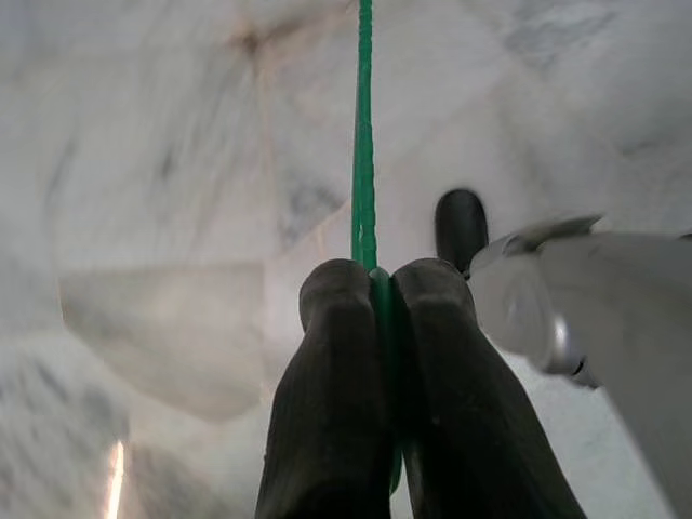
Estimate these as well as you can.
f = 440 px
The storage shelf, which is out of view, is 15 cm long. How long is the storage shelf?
The storage shelf is 15 cm long.

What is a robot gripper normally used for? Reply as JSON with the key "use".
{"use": "grasping and holding objects"}

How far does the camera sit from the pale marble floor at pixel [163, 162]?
0.652 meters

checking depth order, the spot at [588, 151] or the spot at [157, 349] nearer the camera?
The spot at [588, 151]

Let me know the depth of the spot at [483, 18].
0.569 meters

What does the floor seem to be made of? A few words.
Polished marble or similar stone

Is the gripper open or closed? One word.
Closed

